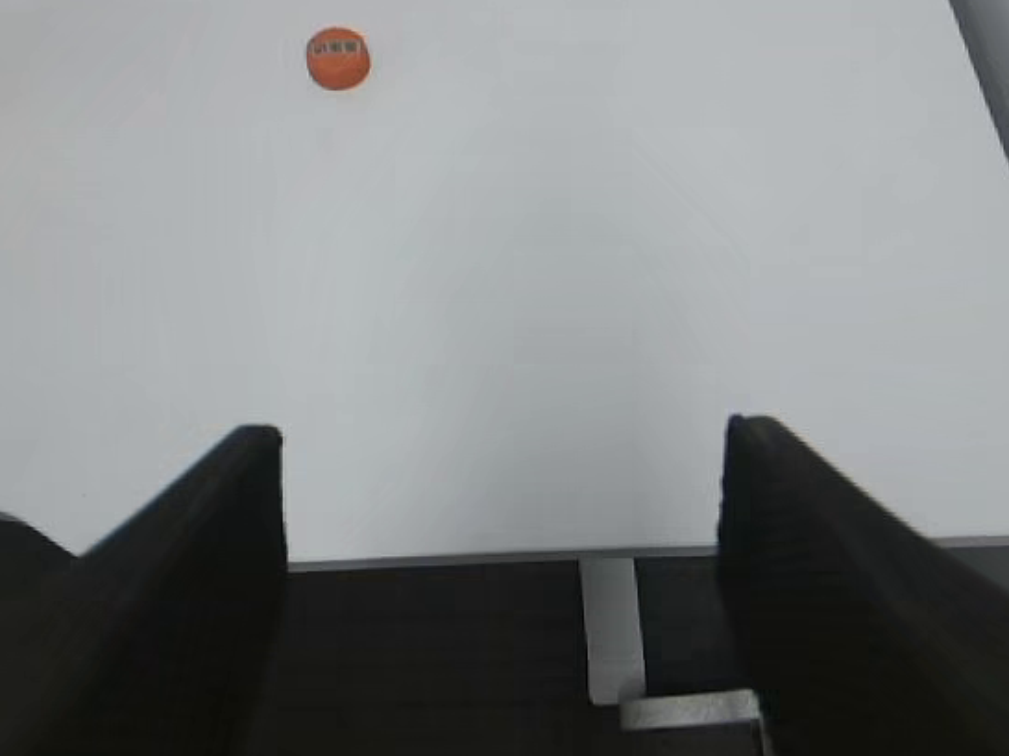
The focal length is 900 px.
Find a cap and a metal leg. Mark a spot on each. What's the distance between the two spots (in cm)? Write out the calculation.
Cap: at (339, 56), depth ≈ 43.6 cm
Metal leg: at (610, 629), depth ≈ 97.5 cm
Difference in the image plane ≈ 50.4 cm
Depth difference = 97.5 − 43.6 = 53.9 cm
Total distance = √(difference in the image plane² + depth difference²) = √(50.4² + 53.9²) = 73.8 cm
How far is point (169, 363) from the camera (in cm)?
37.3
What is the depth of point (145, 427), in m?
0.361
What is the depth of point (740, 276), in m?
0.402
